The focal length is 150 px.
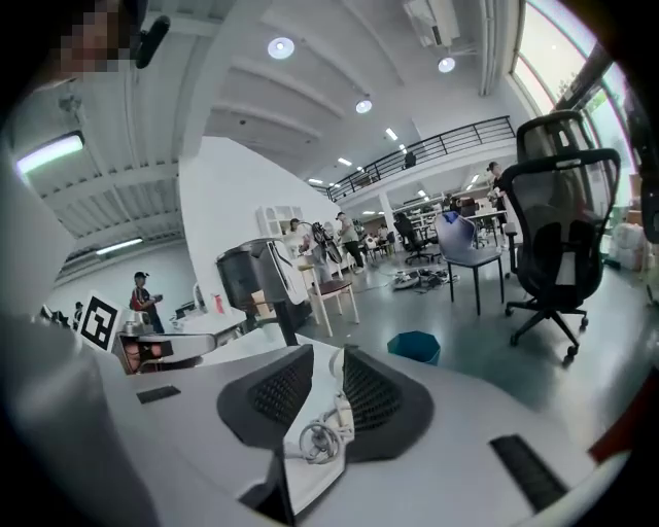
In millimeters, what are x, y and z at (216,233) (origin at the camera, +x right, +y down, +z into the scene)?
(-1385, -405, 1635)

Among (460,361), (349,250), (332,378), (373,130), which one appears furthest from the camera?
(373,130)

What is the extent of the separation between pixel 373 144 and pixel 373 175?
1.361 metres

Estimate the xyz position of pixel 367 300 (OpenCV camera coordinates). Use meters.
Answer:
(0.479, 0.441, 1.967)

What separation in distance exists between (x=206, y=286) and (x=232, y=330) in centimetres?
79.9

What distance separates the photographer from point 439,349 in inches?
19.78

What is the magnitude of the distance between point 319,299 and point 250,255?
750mm

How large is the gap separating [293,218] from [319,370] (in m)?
2.936

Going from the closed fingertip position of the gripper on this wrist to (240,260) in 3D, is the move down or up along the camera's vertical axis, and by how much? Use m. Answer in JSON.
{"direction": "up", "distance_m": 0.103}

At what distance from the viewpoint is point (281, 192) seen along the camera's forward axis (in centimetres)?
293.3

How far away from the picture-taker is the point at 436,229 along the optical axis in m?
1.263

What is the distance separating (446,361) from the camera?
0.691m

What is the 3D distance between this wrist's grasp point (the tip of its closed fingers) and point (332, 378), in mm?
315

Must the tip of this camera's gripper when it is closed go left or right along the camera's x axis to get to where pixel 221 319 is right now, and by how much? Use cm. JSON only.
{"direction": "left", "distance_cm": 85.8}

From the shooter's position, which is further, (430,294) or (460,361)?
(430,294)

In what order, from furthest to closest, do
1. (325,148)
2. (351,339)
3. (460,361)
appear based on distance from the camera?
(325,148) → (351,339) → (460,361)

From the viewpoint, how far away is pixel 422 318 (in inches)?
46.95

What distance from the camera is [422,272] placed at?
192.5 cm

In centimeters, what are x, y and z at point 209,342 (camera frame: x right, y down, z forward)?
(-17.0, 10.8, 17.4)

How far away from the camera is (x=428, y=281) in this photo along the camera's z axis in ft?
5.706

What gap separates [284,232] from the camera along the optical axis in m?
2.856

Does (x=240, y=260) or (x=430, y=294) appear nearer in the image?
(x=240, y=260)

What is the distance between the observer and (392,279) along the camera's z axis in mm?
2487

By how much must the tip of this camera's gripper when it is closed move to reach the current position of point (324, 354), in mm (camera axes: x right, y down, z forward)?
(-9, 211, 322)

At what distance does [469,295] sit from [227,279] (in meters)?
2.433

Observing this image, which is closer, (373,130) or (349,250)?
(349,250)

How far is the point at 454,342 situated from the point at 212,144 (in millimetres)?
3820
